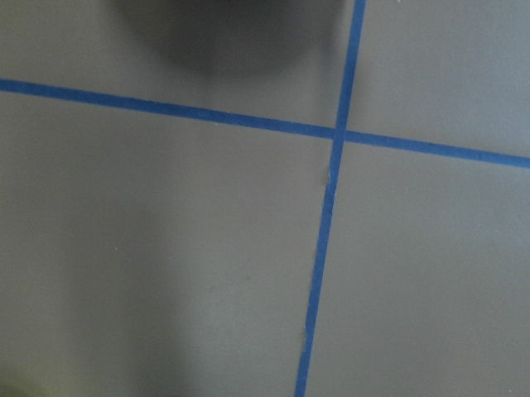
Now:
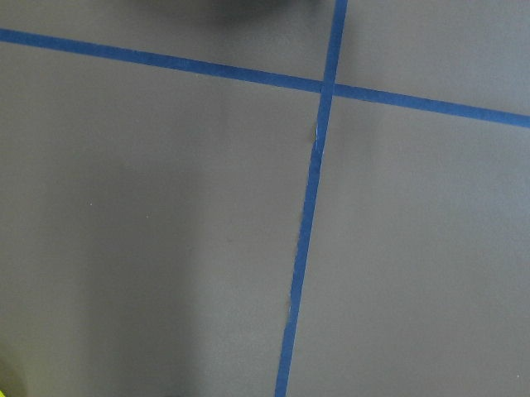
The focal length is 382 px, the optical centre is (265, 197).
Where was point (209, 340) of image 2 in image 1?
[230, 370]
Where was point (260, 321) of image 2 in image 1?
[277, 351]
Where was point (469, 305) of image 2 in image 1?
[467, 329]
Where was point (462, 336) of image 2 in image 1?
[460, 357]
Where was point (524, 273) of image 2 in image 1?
[516, 299]
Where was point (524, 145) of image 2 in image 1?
[517, 183]
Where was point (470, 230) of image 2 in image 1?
[468, 262]
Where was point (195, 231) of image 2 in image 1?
[216, 271]
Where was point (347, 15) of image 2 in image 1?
[357, 66]
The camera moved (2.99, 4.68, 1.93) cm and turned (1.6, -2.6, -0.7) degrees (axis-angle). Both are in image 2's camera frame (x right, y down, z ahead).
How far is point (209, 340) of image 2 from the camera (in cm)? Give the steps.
Same point in image 1: (230, 370)
Lens distortion: small
Without the rotation = (230, 370) rotated by (-1.6, 2.6, 0.7) degrees = (245, 382)
Parallax in y = 382 - 340 = 42 px
Pixels from centre = 382 - 197 = 185 px
Depth = (focal length * move down - pixels from centre * move ahead) / parallax = (382 * 4.68 - 185 * 1.93) / 42 = (1787.76 - 357.05) / 42 = 1430.71 / 42 = 34.1 cm
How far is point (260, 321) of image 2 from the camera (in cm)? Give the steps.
Same point in image 1: (277, 351)
Lens distortion: small
Without the rotation = (277, 351) rotated by (-1.6, 2.6, 0.7) degrees = (293, 364)
Parallax in y = 364 - 321 = 43 px
Pixels from centre = 364 - 197 = 167 px
Depth = (focal length * move down - pixels from centre * move ahead) / parallax = (382 * 4.68 - 167 * 1.93) / 43 = (1787.76 - 322.31) / 43 = 1465.45 / 43 = 34.1 cm
